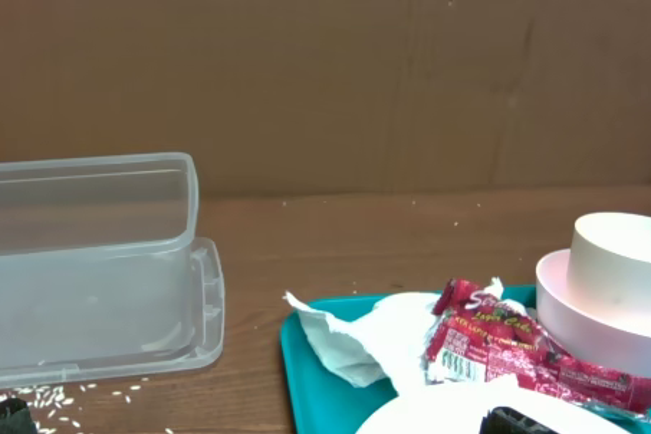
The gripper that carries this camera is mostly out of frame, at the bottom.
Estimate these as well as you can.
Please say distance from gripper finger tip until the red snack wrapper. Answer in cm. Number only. 24.7
